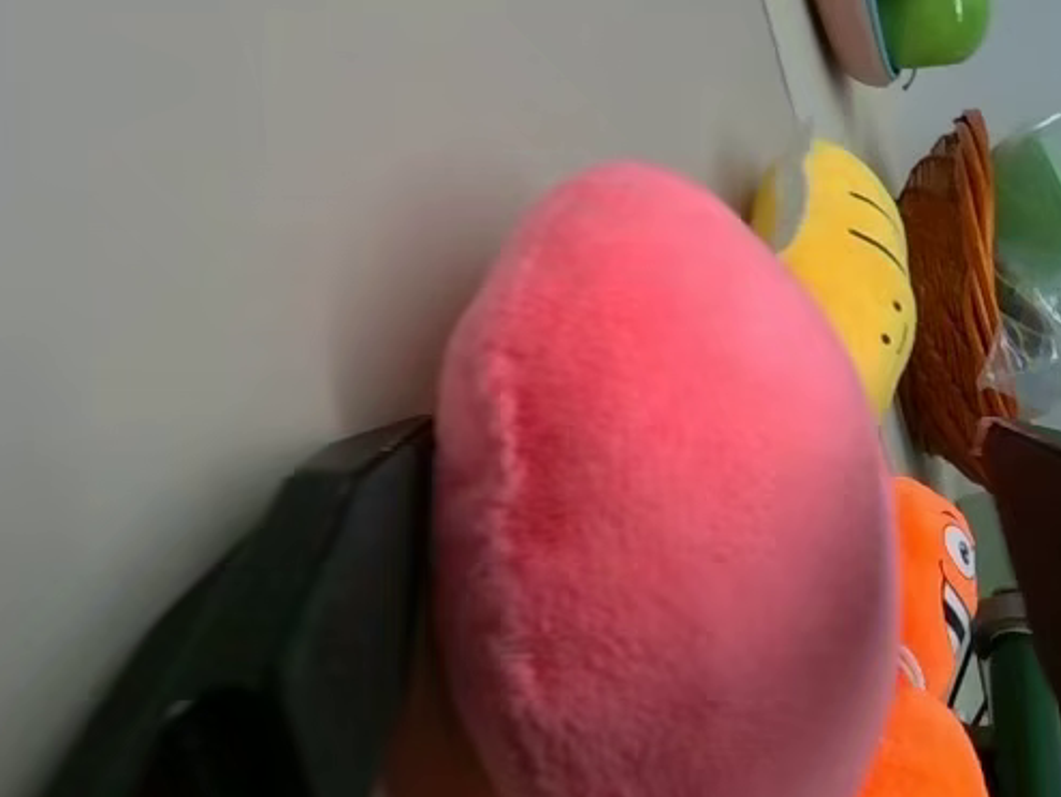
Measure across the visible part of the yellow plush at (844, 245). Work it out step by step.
True size ≈ 6.4 cm
Opposite edges: (789, 161), (910, 346)
Apparent size = √((910 - 789)² + (346 - 161)²) = 221 px
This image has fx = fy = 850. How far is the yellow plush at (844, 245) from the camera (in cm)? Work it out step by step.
Depth = focal length · true size / apparent size = 850 · 6.4 / 221 = 24.6 cm
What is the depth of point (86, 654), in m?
0.069
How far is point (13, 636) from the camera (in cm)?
6.5
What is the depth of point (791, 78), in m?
0.346
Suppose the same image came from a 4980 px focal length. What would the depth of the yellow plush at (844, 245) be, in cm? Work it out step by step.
Depth = focal length · true size / apparent size = 4980 · 6.4 / 221 = 144.2 cm
